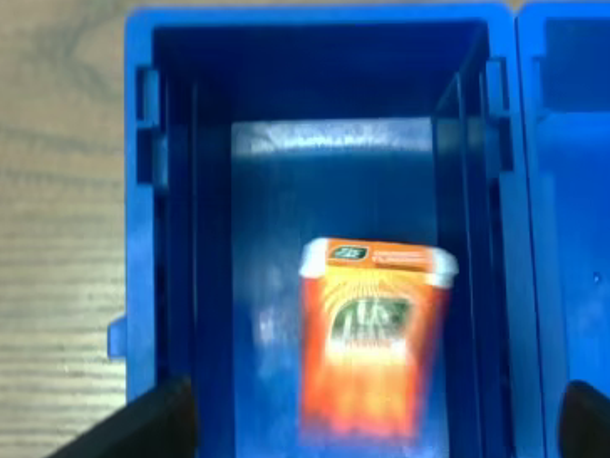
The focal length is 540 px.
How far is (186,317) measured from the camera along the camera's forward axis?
153 millimetres

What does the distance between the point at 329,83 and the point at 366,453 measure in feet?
0.439

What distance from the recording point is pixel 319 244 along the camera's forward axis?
175mm

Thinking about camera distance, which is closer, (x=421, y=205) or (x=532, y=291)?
(x=532, y=291)

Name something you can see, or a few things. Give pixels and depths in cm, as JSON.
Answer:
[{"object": "orange candy box", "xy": [371, 349], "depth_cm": 16.3}]

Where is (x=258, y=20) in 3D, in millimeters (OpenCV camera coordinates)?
(-11, -52, 137)

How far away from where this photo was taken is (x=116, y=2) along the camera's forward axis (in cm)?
22.6

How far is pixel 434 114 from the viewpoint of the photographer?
0.661ft

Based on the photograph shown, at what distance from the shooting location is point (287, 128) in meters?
0.211

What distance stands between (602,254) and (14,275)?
0.744 feet

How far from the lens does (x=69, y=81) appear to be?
0.738ft

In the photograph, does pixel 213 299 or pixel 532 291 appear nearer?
pixel 532 291

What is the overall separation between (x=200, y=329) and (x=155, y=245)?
0.043 m

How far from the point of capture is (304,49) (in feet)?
0.497

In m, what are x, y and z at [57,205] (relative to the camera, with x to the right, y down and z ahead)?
(-0.095, -0.009, 0.221)

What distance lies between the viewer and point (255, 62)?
0.159 metres

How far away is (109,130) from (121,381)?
0.097 m

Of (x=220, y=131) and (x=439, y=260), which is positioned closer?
(x=439, y=260)
